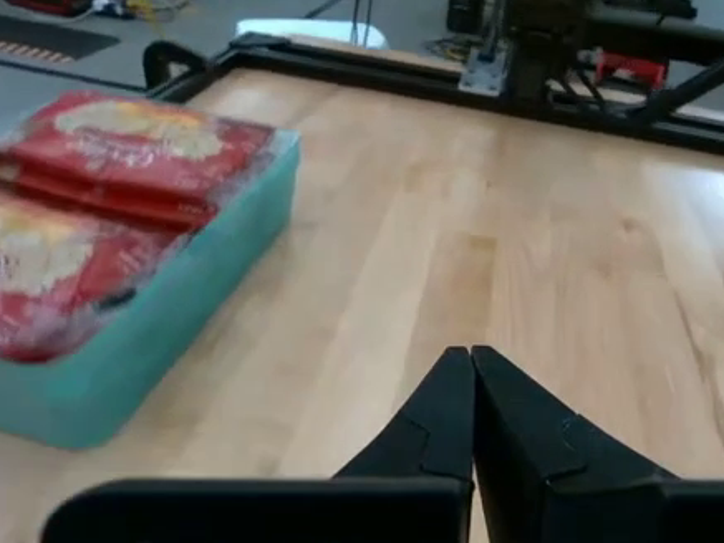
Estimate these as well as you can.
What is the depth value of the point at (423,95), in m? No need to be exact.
The point at (423,95) sits about 0.66 m away.
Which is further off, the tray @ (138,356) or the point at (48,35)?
Looks like the point at (48,35).
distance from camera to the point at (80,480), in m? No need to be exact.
Roughly 0.25 m.
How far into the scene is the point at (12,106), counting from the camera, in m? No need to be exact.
2.48 m from the camera.
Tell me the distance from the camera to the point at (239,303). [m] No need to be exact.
Around 0.35 m.
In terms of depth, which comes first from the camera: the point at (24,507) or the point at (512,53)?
The point at (24,507) is in front.
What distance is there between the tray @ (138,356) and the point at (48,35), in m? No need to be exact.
The distance is about 3.63 m.
